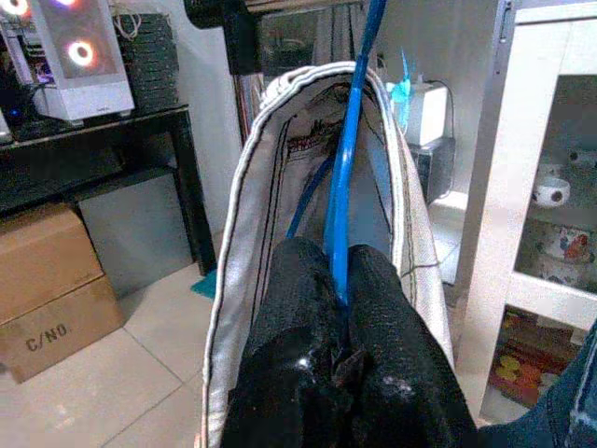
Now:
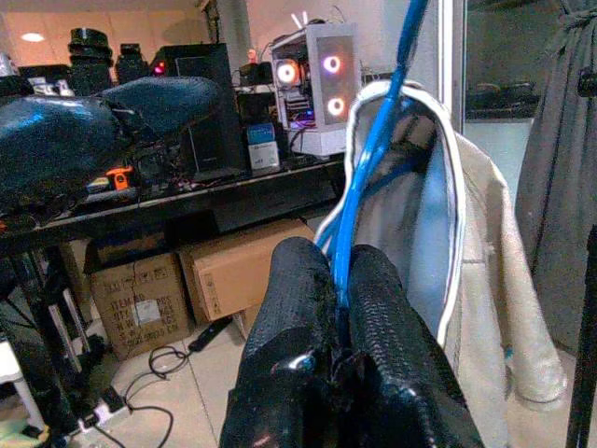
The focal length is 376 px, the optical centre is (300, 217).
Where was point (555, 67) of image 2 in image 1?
[321, 16]
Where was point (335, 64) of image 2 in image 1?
out of view
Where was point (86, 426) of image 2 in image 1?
out of view
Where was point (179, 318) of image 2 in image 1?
out of view
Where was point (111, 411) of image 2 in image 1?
out of view
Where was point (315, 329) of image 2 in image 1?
on the gripper
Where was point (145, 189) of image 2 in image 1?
out of view
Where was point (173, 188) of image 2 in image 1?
out of view
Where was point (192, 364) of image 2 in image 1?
out of view
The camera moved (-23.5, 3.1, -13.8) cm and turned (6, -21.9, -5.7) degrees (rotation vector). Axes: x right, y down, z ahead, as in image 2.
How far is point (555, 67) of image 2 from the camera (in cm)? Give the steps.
Same point in image 1: (321, 16)
Lens distortion: small
Without the rotation = (321, 16) rotated by (-6, 21.9, 5.7) degrees = (491, 56)
Parallax in x = 491 − 555 = -64 px
Pixels from centre = 491 − 300 = 191 px
Depth = (focal length × move right − pixels from centre × move ahead) ÷ parallax = (376 × (-23.5) − 191 × (-13.8)) ÷ (-64) = (-8836 − (-2635.8)) ÷ (-64) = -6200.2 ÷ (-64) = 96.9 cm
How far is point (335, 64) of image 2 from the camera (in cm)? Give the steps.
Same point in image 1: out of view, so can't triangulate
Estimated depth ≈ 120.1 cm
